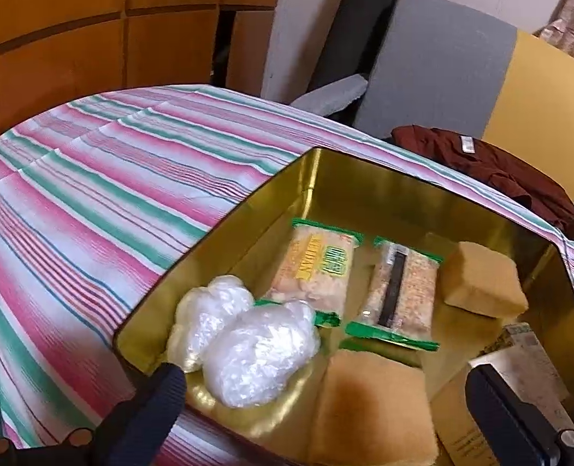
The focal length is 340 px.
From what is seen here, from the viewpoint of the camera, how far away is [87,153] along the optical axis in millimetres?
380

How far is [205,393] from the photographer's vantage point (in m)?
0.17

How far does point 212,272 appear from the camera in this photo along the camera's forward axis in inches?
8.80

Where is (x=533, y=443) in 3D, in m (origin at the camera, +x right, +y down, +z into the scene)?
(0.059, 0.050, 0.053)

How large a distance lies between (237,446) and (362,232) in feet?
0.76

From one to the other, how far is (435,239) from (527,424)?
0.913ft

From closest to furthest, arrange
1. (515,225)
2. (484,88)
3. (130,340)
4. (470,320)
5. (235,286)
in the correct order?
(130,340) → (235,286) → (470,320) → (515,225) → (484,88)

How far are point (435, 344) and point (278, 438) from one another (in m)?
0.12

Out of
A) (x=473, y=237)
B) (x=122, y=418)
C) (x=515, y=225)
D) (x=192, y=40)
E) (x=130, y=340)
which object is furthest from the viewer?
(x=192, y=40)

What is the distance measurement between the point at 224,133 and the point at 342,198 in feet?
0.69

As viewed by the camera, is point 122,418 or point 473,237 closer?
point 122,418

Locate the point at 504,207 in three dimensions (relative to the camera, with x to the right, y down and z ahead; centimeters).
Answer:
(31.4, -4.5, 41.3)

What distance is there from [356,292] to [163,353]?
15.1cm

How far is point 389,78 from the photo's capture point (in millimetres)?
902

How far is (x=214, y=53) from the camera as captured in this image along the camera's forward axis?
1.00m

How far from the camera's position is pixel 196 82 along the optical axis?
38.96 inches

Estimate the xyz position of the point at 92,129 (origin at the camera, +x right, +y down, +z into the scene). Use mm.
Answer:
(-303, -165, 438)

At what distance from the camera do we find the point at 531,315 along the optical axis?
0.25 meters

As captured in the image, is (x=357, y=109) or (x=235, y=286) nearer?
(x=235, y=286)

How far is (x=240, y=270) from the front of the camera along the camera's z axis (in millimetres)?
253

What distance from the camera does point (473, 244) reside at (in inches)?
10.24

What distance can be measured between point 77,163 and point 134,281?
235mm

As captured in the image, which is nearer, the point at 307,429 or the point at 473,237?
the point at 307,429
